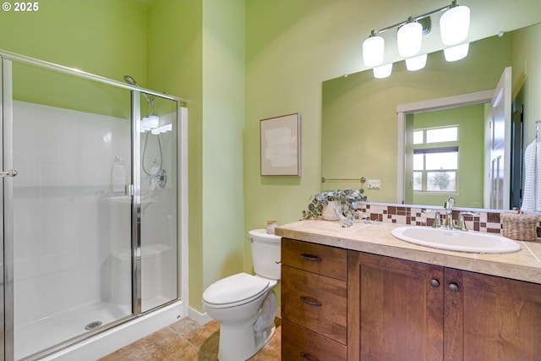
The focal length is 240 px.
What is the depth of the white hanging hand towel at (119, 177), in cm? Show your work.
Edge pixels: (118, 155), (118, 192)
Physical span ~ 32.1 cm
Span in the image = 192 - 155 = 37 px
Distance = focal length * physical span / span in the image = 240 * 32.1 / 37 = 208.2 cm
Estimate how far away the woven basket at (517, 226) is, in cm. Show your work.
Edge pixels: (500, 222), (539, 222)
Physical span ~ 17.7 cm
Span in the image = 539 - 500 = 39 px
Distance = focal length * physical span / span in the image = 240 * 17.7 / 39 = 108.9 cm
